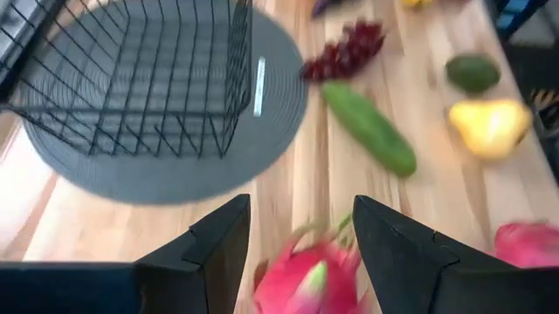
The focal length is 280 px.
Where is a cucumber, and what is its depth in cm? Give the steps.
Pixel: (363, 121)
Endpoints: (328, 82), (412, 174)
Apparent span = √((412 - 328)² + (174 - 82)²) = 125 px
Real span ≈ 16.0 cm
Distance from the camera = focal length × real span / apparent span = 280 × 16.0 / 125 = 35.8 cm
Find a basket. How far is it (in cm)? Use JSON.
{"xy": [125, 70], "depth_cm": 38.3}
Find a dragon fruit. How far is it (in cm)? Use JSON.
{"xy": [306, 284], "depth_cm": 24.7}
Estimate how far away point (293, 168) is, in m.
0.348
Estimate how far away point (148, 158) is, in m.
0.333
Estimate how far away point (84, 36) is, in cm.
40.1
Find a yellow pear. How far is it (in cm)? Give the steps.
Pixel: (492, 122)
Endpoints: (490, 100), (491, 159)
Apparent span = √((491 - 490)² + (159 - 100)²) = 59 px
Real span ≈ 7.4 cm
Distance from the camera = focal length × real span / apparent span = 280 × 7.4 / 59 = 35.1 cm
